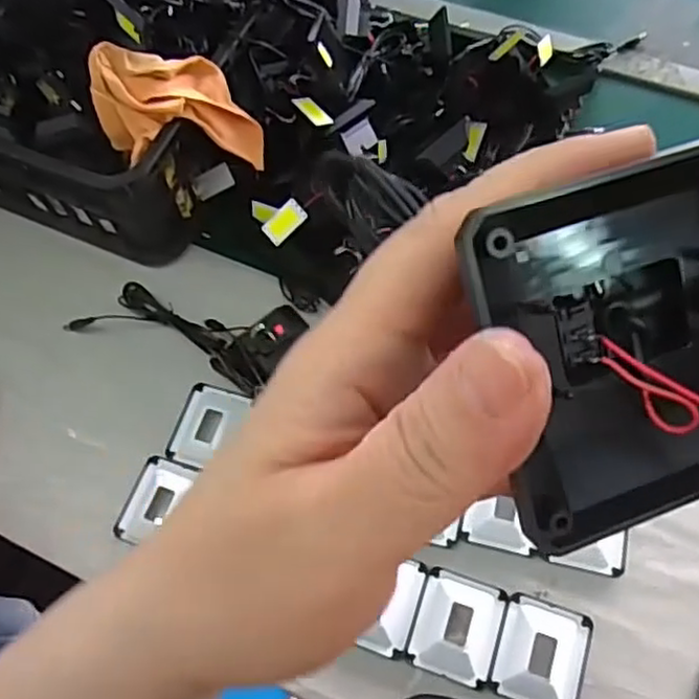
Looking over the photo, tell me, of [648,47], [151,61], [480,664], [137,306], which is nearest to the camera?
[480,664]

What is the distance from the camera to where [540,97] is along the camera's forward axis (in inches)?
31.62

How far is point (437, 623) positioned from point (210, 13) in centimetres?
61.6

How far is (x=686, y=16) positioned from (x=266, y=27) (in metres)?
0.51

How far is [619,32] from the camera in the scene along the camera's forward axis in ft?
2.84

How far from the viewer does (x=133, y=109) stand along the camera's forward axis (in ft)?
2.14

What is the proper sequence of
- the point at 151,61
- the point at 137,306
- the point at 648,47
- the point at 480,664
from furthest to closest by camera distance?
the point at 648,47
the point at 137,306
the point at 151,61
the point at 480,664

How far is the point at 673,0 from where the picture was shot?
0.88 m

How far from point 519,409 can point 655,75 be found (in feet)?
2.87

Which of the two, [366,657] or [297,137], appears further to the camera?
[297,137]

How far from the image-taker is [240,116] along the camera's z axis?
716 mm

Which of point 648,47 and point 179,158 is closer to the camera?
point 179,158

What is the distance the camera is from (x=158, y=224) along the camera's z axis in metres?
0.73

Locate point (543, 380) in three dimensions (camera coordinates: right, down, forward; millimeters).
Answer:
(30, 5, 110)

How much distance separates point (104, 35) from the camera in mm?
691

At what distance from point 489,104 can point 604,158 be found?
27.45 inches

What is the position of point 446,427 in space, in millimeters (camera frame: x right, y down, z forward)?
(16, 13, 115)

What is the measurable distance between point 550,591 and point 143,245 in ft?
1.70

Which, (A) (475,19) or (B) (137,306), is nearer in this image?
(B) (137,306)

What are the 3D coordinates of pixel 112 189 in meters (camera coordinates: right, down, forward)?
(-0.218, -0.147, 0.651)

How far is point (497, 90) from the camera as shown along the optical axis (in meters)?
0.79

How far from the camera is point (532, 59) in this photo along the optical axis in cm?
80.1

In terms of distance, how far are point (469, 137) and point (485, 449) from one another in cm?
71.0
